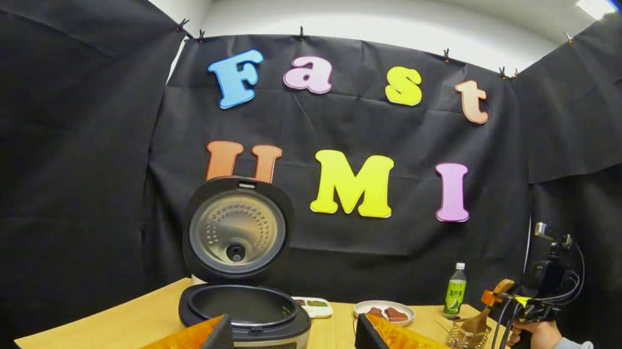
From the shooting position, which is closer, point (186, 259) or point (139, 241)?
point (186, 259)

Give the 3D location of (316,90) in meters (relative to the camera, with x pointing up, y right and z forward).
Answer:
(0.460, 0.029, 1.227)

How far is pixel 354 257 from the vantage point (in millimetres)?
1092

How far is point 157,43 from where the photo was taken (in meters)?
1.031

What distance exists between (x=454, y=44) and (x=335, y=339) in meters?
1.855

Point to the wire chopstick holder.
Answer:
[465, 343]

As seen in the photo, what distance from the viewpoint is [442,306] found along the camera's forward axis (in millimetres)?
841

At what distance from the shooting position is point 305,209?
3.732 feet

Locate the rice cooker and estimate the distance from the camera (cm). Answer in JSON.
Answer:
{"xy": [261, 338], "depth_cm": 31.8}

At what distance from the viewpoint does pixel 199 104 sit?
1176mm

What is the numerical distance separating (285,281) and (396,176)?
0.732 m

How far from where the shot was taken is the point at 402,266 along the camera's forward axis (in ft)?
3.540

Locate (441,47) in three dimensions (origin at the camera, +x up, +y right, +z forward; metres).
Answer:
(0.911, 0.791, 1.320)

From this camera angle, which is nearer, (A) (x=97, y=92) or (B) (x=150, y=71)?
(A) (x=97, y=92)

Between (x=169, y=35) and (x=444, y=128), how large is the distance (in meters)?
1.519

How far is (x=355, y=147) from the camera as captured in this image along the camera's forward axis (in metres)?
1.214

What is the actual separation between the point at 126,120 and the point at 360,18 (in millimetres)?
1431

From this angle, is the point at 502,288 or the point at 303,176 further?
the point at 303,176

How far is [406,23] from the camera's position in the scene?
4.498 ft
